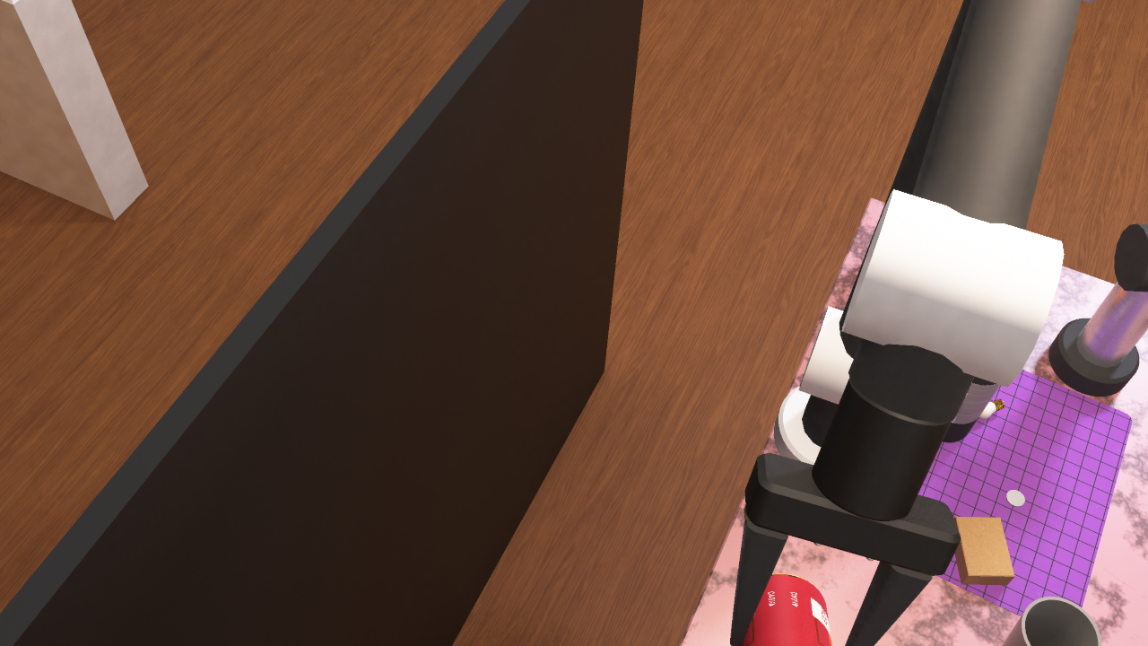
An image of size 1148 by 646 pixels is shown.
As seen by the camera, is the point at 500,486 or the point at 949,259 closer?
the point at 949,259

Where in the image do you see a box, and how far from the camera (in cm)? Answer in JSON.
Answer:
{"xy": [983, 552], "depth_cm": 106.7}

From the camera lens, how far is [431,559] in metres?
1.38

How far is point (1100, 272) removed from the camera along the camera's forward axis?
2.16 metres

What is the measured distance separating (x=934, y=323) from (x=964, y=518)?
573mm

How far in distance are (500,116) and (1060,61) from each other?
20.18 inches

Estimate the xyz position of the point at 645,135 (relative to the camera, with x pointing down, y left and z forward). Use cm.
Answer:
(-40.5, -15.4, 234.0)

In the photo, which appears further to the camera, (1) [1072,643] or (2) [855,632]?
(1) [1072,643]

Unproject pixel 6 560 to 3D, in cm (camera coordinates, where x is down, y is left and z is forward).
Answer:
(38.0, 90.9, 173.2)

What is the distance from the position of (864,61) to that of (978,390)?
1.60m

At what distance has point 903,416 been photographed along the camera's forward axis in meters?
0.62

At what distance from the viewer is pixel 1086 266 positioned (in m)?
2.17

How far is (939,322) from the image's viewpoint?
1.919ft

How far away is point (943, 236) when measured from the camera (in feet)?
1.92

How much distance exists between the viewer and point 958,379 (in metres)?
0.61

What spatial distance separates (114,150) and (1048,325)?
1677 mm

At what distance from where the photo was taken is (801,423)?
1131 mm

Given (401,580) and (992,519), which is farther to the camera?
(401,580)
